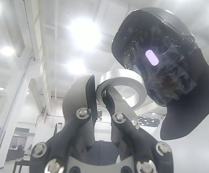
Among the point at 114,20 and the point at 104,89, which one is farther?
the point at 114,20

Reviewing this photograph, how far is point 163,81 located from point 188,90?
0.157 ft

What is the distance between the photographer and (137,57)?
0.913ft

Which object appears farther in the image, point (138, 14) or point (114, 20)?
point (114, 20)

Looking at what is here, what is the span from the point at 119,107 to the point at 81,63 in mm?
7055

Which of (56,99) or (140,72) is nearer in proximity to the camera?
(140,72)

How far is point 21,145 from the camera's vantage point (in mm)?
6078

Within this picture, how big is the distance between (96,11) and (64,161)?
5.441 m

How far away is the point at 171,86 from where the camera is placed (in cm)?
24.3

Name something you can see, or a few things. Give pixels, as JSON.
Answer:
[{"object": "metal ring", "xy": [123, 74]}]

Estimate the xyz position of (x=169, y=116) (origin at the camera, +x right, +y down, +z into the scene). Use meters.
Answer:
(0.138, 0.064, 0.259)

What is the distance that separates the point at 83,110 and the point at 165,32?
0.232 m

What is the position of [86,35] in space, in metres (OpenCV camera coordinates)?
(-0.825, -2.329, 5.621)

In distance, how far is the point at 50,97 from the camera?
8.150 m

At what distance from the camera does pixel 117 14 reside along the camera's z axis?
4.643m

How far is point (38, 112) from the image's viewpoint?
23.689ft

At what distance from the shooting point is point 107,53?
6.240m

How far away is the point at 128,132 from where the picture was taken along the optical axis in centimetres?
8.2
